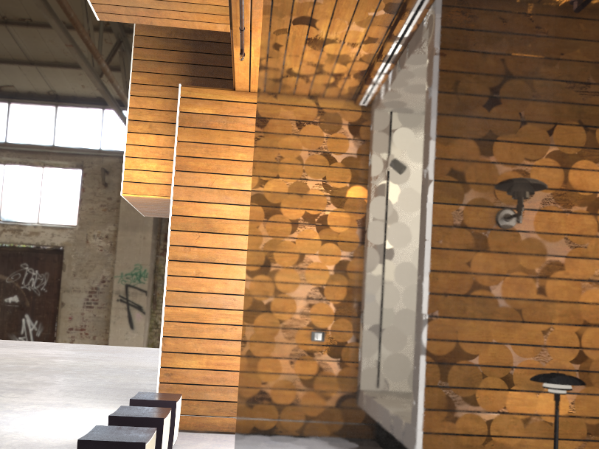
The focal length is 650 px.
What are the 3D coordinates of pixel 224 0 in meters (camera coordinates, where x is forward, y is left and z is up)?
(4.28, 0.48, 1.43)

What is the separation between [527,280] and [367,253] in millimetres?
344

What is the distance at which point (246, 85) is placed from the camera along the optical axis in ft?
19.2

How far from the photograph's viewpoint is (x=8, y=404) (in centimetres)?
649

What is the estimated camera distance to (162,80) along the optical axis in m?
7.16

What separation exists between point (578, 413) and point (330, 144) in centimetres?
76

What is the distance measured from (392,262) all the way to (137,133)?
6.11 meters

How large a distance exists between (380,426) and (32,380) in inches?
321

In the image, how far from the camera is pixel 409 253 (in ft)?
4.46

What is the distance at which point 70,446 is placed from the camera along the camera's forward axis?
15.7 ft

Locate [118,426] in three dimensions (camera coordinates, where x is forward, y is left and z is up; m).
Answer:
(3.66, 1.03, -1.15)

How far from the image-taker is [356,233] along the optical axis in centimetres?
136

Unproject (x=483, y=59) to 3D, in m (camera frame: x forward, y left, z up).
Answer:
(1.43, -0.39, 0.35)

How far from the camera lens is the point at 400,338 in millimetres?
1336

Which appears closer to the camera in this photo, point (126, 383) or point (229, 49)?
point (229, 49)

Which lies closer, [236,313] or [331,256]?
[331,256]

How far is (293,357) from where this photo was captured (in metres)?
1.31

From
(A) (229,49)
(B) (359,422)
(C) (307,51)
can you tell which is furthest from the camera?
(A) (229,49)

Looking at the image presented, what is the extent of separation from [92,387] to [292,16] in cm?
762

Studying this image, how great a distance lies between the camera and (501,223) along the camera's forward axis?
1384mm

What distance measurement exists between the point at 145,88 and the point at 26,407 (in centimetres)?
352

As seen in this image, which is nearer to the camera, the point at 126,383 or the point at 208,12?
the point at 208,12

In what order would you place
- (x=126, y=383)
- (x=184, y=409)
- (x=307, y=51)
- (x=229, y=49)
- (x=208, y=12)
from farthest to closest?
1. (x=126, y=383)
2. (x=229, y=49)
3. (x=184, y=409)
4. (x=208, y=12)
5. (x=307, y=51)
